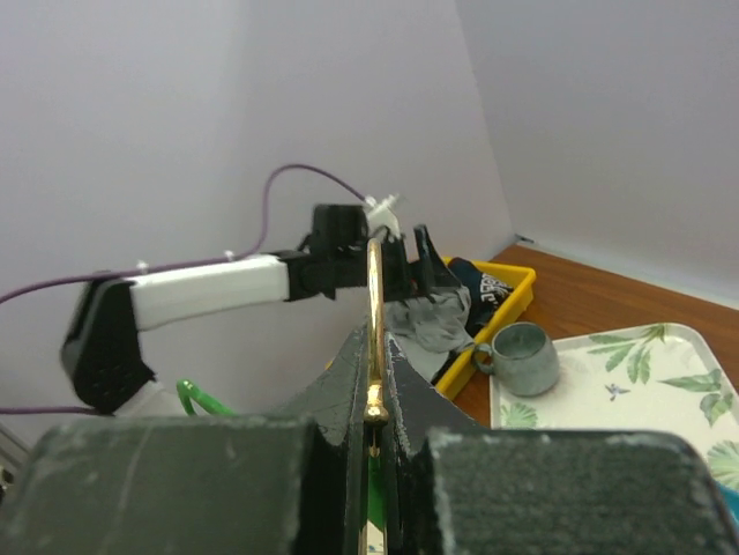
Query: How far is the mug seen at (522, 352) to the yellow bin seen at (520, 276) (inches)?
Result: 8.7 inches
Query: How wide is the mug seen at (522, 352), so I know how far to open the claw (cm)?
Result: 9.8 centimetres
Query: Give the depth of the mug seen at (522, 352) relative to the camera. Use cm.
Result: 68.8 centimetres
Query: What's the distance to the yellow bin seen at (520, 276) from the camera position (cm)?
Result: 86.7 centimetres
